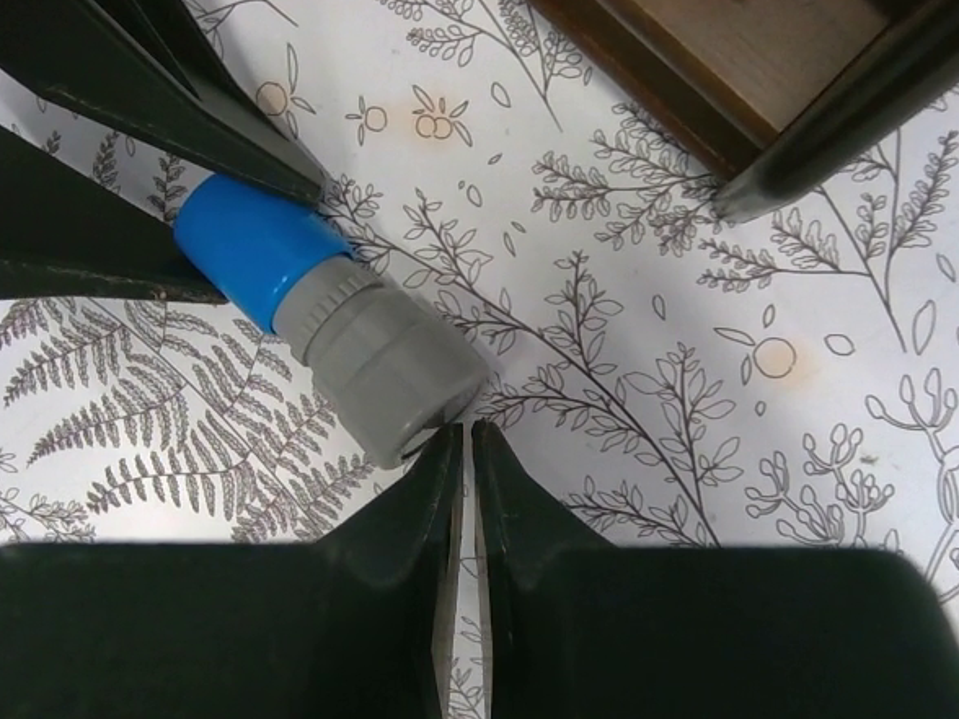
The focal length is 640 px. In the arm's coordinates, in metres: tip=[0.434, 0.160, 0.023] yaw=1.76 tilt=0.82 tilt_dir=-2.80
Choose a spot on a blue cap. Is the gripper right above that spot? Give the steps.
Blue cap: pixel (250, 240)
Going straight down, the gripper lands at: (467, 436)
Offset right in the image ≈ -0.043 m
Offset up in the image ≈ 0.044 m
Image right, in the arm's axes = (cos(yaw), sin(yaw)) = (cos(1.76), sin(1.76)) = (-0.188, 0.982)
Image up, in the arm's axes = (-sin(yaw), cos(yaw)) = (-0.982, -0.188)
Move = offset right · image right + offset up · image up = -0.043 · (-0.188, 0.982) + 0.044 · (-0.982, -0.188) = (-0.035, -0.050) m
Target = tip + move = (0.434, 0.160) + (-0.035, -0.050) = (0.399, 0.110) m
Distance to move = √((-0.035)² + (-0.050)²) = 0.061 m
Lined up (within 0.02 m)? 0.061 ≥ 0.02, so no
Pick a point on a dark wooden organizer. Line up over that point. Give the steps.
Dark wooden organizer: pixel (736, 69)
Going straight down, the gripper lands at: (467, 436)
Offset right in the image ≈ 0.049 m
Offset up in the image ≈ 0.066 m
Image right, in the arm's axes = (cos(yaw), sin(yaw)) = (cos(1.76), sin(1.76)) = (-0.188, 0.982)
Image up, in the arm's axes = (-sin(yaw), cos(yaw)) = (-0.982, -0.188)
Move = offset right · image right + offset up · image up = 0.049 · (-0.188, 0.982) + 0.066 · (-0.982, -0.188) = (-0.074, 0.036) m
Target = tip + move = (0.434, 0.160) + (-0.074, 0.036) = (0.360, 0.196) m
Distance to move = √((-0.074)² + 0.036²) = 0.082 m
Lined up already (within 0.02 m)? 0.082 ≥ 0.02, so no
